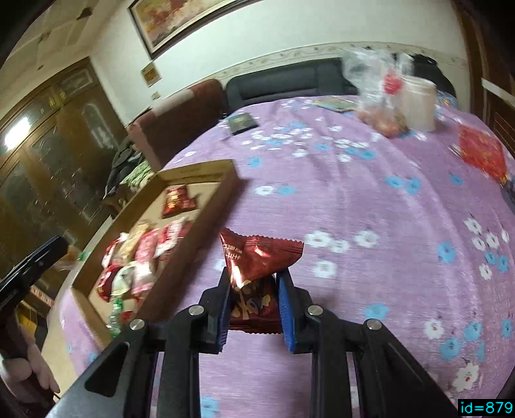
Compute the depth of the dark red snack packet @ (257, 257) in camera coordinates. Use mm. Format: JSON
{"result_mm": 112}
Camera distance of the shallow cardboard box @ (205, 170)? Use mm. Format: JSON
{"result_mm": 326}
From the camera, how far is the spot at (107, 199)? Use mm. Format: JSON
{"result_mm": 1586}
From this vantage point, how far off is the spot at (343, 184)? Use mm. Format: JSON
{"result_mm": 233}
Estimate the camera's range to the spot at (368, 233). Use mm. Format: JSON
{"result_mm": 175}
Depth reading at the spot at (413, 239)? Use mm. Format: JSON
{"result_mm": 149}
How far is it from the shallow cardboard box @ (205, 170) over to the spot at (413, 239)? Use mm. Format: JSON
{"result_mm": 318}
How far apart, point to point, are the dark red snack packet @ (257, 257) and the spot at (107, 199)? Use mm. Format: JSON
{"result_mm": 2103}
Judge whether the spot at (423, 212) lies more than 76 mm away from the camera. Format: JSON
{"result": true}
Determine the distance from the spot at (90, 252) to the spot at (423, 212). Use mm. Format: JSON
{"result_mm": 492}
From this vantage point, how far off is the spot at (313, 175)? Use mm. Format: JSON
{"result_mm": 260}
